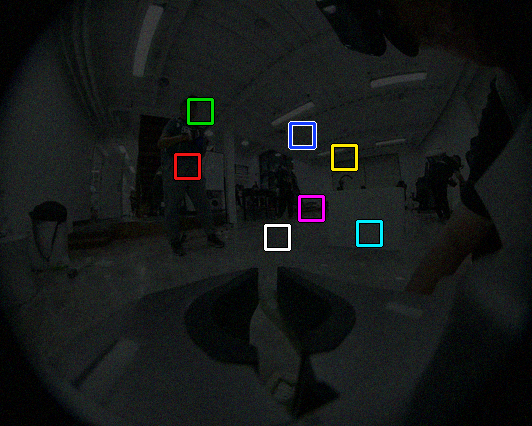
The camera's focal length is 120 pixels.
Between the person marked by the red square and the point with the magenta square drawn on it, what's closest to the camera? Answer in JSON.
{"result": "person marked by the red square"}
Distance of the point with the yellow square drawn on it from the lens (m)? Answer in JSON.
{"result_m": 5.10}
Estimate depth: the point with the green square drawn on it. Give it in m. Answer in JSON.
{"result_m": 2.42}
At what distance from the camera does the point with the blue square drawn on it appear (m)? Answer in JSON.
{"result_m": 4.00}
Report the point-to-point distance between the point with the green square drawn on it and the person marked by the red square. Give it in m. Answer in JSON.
{"result_m": 2.49}
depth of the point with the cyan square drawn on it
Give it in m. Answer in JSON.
{"result_m": 0.97}
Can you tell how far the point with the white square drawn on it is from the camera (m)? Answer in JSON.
{"result_m": 1.70}
